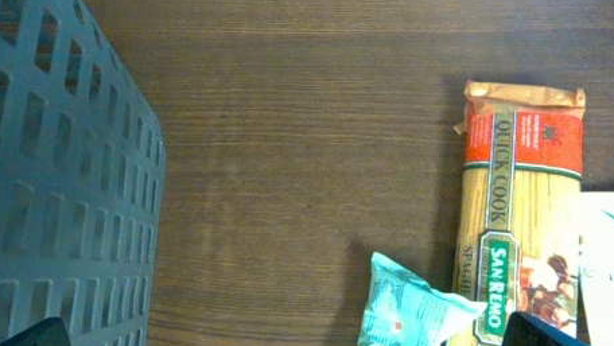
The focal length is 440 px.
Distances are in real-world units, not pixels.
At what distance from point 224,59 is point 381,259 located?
22.9 cm

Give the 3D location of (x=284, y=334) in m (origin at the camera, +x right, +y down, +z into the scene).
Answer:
(-0.018, 0.130, 0.347)

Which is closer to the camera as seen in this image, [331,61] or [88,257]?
[88,257]

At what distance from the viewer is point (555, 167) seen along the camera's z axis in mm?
331

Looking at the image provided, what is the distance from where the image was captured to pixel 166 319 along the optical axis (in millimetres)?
353

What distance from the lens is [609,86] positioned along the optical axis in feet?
1.256

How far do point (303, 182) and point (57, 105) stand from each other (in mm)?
219

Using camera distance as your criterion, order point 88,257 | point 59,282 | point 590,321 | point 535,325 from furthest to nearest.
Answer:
1. point 590,321
2. point 88,257
3. point 59,282
4. point 535,325

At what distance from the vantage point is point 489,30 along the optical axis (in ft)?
1.313

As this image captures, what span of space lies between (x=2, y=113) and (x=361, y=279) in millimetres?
277

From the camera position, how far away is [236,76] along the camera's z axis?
40.2cm

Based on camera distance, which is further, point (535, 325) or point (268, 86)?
point (268, 86)

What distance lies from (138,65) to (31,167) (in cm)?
26.5

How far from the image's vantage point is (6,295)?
153mm

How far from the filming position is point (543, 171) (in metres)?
0.331

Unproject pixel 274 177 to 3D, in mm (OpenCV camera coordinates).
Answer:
(-29, 4, 378)

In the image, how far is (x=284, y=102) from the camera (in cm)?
39.4

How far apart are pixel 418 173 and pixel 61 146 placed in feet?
0.895

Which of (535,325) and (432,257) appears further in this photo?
(432,257)

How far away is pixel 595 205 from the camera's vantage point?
0.342m

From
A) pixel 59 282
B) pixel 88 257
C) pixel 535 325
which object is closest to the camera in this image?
pixel 535 325

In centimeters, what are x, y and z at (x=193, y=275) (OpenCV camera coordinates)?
(-9.6, 8.6, 36.1)

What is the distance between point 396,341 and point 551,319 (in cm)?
10.7
